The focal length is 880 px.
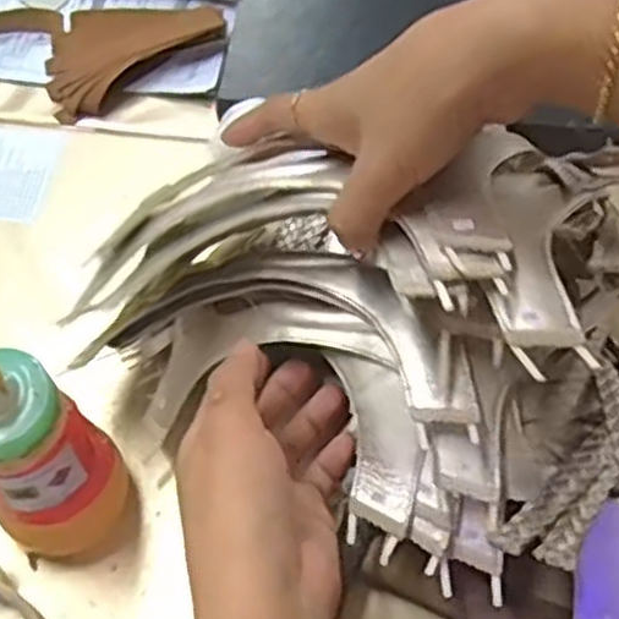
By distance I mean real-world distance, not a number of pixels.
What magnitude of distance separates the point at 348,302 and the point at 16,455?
0.516ft

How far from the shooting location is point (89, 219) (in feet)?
1.786

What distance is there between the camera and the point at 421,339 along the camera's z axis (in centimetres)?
39.0

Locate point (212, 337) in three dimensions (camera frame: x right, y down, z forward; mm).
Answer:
(-49, 14, 444)

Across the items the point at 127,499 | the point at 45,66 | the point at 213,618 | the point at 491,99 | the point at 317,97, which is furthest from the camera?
the point at 45,66

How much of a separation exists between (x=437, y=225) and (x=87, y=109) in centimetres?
32.3

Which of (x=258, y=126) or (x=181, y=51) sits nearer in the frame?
(x=258, y=126)

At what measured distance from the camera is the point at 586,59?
0.306m

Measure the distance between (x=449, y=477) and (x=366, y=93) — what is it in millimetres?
160

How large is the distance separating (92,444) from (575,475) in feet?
0.686

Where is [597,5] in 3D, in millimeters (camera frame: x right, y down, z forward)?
(97, -102, 304)

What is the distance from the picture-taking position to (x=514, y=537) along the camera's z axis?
351 mm

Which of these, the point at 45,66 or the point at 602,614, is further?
the point at 45,66

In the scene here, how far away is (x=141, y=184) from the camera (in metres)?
0.556

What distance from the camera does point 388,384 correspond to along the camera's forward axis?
39.5 centimetres

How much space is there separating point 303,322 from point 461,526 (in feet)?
0.373

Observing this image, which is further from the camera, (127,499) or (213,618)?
(127,499)

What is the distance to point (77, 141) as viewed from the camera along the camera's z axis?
577 mm

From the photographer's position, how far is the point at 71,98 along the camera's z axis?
594 millimetres

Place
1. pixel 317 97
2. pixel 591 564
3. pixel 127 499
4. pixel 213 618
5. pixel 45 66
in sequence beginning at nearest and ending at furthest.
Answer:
1. pixel 213 618
2. pixel 317 97
3. pixel 591 564
4. pixel 127 499
5. pixel 45 66

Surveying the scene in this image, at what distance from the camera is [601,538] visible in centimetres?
40.3

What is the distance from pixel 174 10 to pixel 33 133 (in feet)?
0.463

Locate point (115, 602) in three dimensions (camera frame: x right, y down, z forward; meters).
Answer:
(-0.095, 0.143, 0.428)
